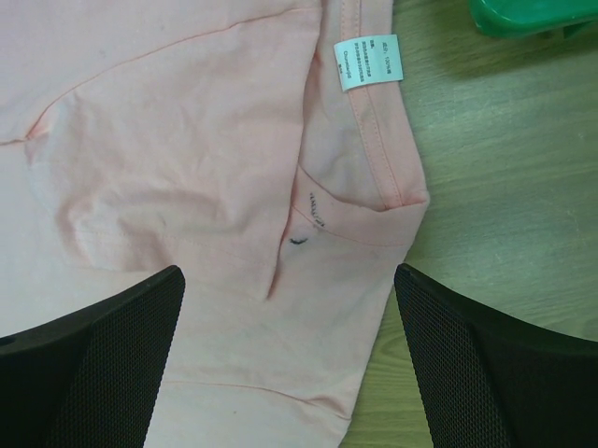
- Compute the depth of the spot at x=393, y=297 in camera coordinates.
- approx. 223mm
- Can you measure the spot at x=470, y=389 to the spot at x=393, y=297?
- approx. 141mm
- What depth would a depth sensor at the camera report for the spot at x=488, y=262?
- approx. 207mm
- What's farther from the viewpoint: the spot at x=118, y=242 or the spot at x=470, y=389?
- the spot at x=118, y=242
- How far away does the spot at x=483, y=171 sit from the point where this was shot?
- approx. 199mm
- Guess how far the spot at x=17, y=20 is from the lens.
- approx. 245mm
